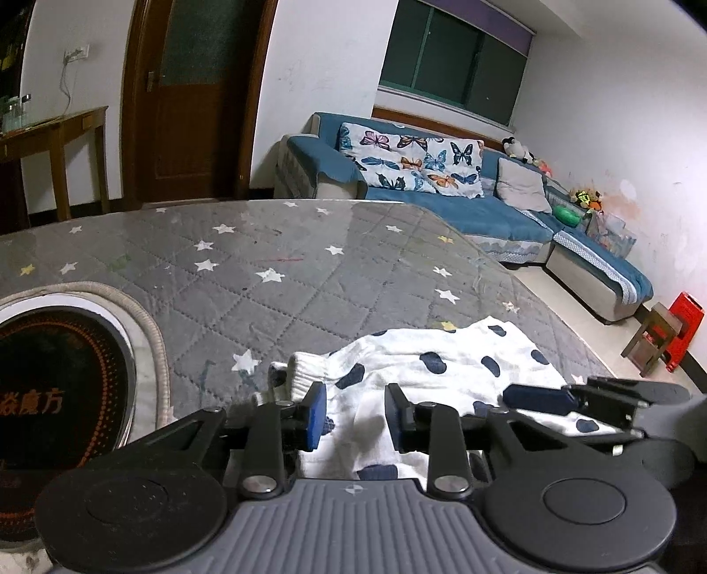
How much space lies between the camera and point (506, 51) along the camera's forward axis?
2.442m

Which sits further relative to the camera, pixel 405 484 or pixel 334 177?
pixel 334 177

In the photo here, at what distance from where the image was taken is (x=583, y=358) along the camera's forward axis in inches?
12.86

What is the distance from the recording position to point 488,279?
1.404 ft

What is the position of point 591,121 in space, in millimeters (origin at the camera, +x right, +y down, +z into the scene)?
(2230, -1797, 2120)

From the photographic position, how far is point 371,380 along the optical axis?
19.4 cm

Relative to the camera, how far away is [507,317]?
1.178 feet

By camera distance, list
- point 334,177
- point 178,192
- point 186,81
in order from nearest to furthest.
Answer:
point 334,177 → point 186,81 → point 178,192

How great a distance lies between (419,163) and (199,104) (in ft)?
5.051

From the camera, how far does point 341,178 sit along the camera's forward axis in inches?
51.45

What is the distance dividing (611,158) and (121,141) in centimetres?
380.8

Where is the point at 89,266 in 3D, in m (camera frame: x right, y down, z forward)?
(-0.304, -0.051, 0.282)

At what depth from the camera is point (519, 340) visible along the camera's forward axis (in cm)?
28.6

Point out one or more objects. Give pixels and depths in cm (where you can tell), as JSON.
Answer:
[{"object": "butterfly-print cushion", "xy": [415, 163], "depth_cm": 201.1}, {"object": "round dark induction hob", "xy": [57, 388]}, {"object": "blue corner sofa", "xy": [486, 207], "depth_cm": 205.3}]

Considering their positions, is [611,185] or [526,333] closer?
[526,333]

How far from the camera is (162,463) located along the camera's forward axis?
0.201 ft

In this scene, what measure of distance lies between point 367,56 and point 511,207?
5.083ft

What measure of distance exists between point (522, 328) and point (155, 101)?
2355 mm
